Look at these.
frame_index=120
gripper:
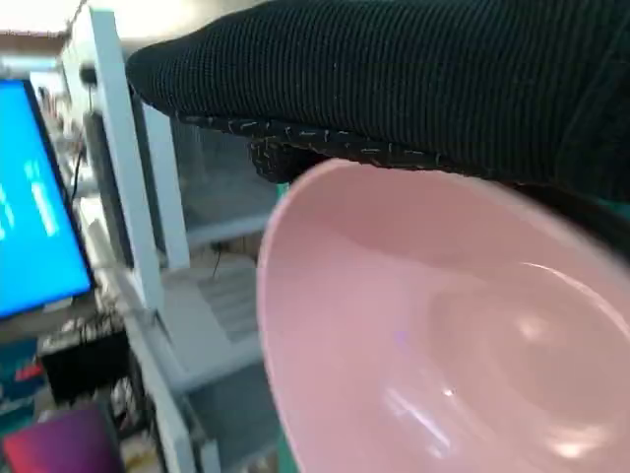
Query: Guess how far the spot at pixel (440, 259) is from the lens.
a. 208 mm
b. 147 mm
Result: b
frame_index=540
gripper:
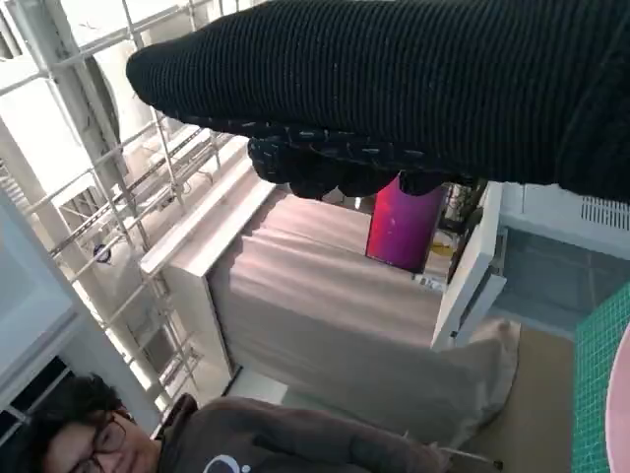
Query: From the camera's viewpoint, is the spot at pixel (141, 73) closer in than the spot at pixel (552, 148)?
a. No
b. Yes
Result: a
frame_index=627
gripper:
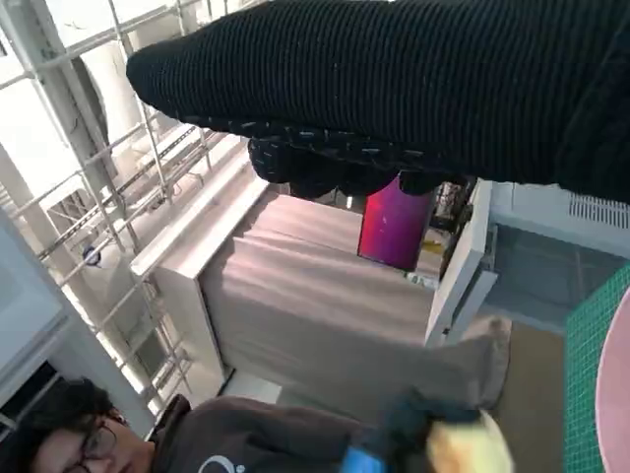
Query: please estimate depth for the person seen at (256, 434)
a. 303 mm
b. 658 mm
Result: b
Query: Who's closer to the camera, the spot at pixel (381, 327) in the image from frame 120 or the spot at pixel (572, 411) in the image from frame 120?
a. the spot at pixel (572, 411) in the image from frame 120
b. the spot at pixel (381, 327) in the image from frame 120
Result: a
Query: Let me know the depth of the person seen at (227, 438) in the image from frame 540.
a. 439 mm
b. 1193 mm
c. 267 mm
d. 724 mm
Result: d
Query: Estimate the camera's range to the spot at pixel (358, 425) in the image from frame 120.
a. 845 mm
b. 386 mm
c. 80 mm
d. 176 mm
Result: d
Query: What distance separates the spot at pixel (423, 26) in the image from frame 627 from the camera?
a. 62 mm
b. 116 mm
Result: a
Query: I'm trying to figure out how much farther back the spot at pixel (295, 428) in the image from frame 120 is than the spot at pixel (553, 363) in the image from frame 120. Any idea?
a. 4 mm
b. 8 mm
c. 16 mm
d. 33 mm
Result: d
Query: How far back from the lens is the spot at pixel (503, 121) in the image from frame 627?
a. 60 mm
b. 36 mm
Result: a
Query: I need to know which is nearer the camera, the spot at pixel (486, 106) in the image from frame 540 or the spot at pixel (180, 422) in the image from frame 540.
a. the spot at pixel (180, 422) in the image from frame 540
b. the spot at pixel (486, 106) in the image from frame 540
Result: b
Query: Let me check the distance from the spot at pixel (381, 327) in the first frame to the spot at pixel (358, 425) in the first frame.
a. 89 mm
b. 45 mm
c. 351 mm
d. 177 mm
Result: b
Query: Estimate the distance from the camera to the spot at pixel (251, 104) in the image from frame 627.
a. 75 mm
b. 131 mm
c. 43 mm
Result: a
